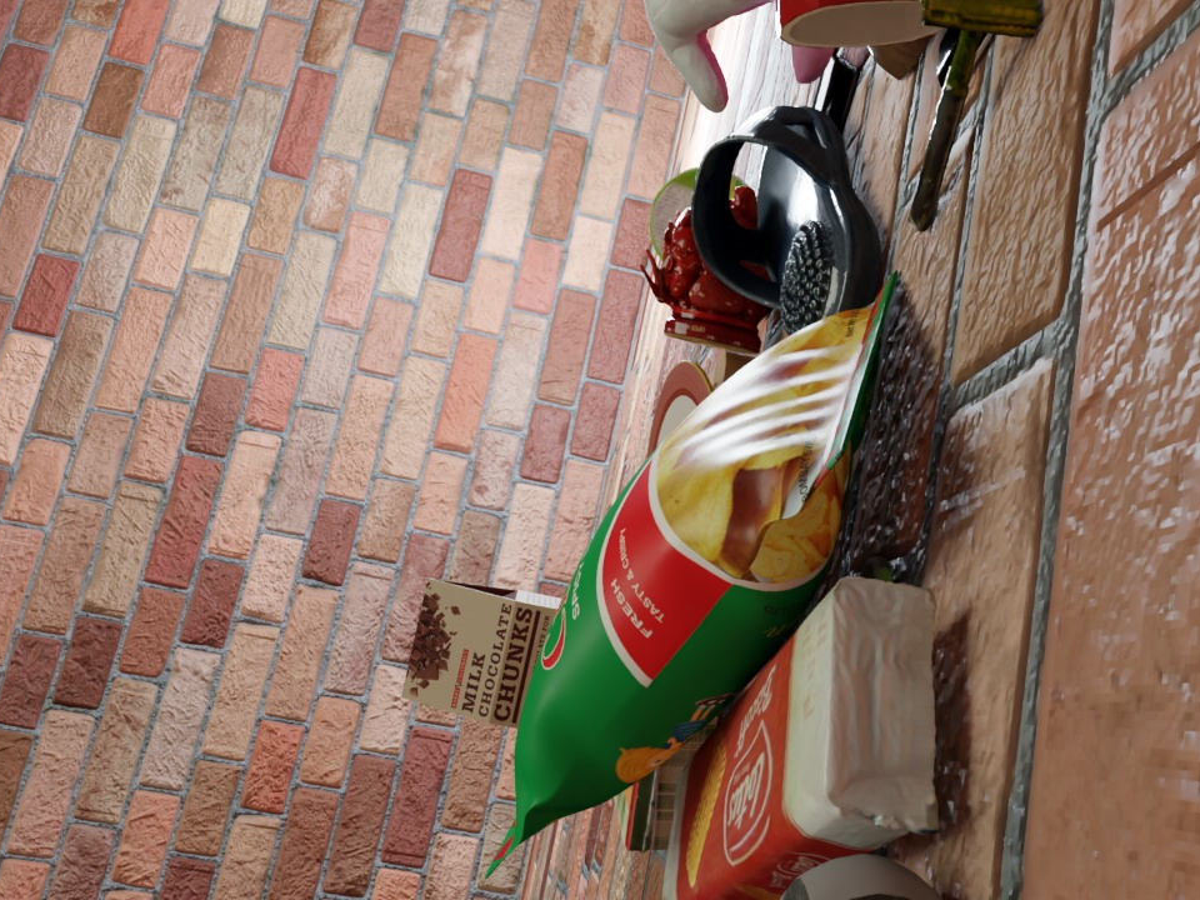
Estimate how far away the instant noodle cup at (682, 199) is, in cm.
102.8
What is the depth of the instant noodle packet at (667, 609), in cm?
49.9
